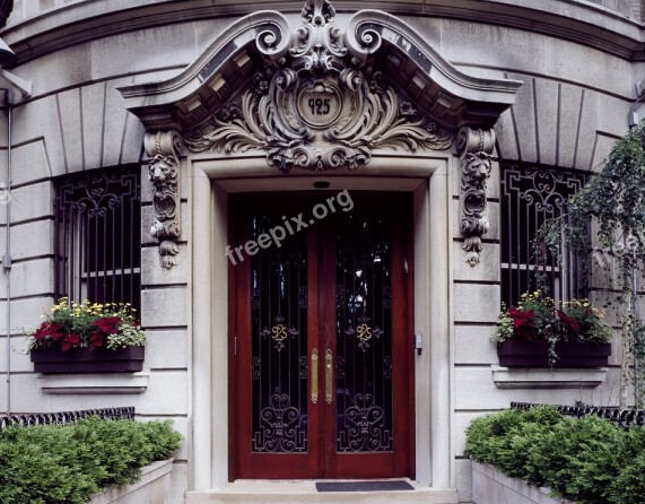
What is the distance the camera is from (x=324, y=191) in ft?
34.5

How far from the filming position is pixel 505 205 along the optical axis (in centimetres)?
1039

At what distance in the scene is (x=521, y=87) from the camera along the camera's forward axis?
10.2 meters

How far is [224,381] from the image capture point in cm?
1006

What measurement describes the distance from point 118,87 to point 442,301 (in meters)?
4.42

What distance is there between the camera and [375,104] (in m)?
9.67

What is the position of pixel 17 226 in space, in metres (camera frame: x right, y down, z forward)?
(-3.91, -0.33, 11.08)

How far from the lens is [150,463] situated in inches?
347

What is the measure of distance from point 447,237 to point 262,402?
297 cm

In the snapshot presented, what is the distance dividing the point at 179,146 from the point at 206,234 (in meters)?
1.04

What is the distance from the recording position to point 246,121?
32.0ft

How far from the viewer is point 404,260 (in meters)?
10.5

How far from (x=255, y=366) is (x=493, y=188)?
3.51 meters

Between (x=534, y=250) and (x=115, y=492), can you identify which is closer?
(x=115, y=492)

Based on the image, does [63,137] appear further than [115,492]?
Yes

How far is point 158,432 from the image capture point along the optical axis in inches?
359

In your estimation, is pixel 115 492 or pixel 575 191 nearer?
pixel 115 492

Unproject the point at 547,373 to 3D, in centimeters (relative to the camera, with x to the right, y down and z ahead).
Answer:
(257, 139, 990)

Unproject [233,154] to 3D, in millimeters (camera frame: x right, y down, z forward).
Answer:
(-1006, -1101, 9769)

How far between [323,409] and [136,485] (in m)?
2.83

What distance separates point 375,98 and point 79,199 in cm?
399
